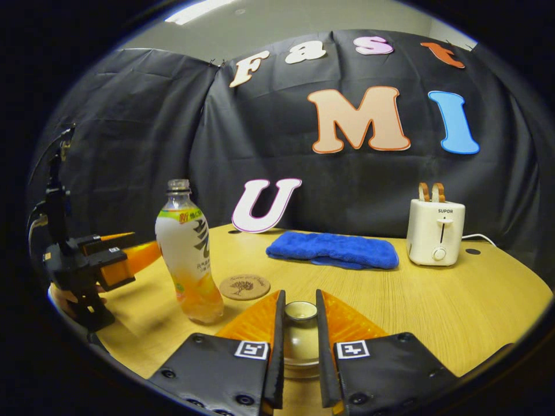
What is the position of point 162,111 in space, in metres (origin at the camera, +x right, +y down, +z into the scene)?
(-0.782, -0.702, 0.894)

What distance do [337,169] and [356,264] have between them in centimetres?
42.5

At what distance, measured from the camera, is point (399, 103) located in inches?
19.27

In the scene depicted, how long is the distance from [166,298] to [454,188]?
0.845 meters

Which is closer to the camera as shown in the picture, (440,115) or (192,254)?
(192,254)

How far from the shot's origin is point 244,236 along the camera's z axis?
2.441 ft

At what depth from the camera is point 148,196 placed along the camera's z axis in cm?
89.3

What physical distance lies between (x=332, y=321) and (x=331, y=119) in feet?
2.474

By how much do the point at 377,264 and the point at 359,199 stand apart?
0.340 metres

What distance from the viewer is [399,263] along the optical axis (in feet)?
1.207

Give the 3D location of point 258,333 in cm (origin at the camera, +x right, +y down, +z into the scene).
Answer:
(-1.3, 7.3, 7.7)

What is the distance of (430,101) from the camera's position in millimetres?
412

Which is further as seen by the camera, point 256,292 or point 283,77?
point 283,77

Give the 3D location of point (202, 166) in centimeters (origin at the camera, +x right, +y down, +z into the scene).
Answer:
(-46.7, -28.4, 105.9)

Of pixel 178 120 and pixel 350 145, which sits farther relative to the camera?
pixel 178 120

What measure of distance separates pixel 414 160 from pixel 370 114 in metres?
0.256

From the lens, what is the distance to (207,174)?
1039 millimetres

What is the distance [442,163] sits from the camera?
1.424 ft

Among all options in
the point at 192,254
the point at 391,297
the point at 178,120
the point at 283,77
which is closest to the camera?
the point at 192,254

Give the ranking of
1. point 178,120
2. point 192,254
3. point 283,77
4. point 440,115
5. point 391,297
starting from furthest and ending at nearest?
point 178,120
point 283,77
point 440,115
point 391,297
point 192,254

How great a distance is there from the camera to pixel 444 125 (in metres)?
0.402

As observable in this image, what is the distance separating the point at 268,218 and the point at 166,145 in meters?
0.820

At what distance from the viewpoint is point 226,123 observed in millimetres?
966
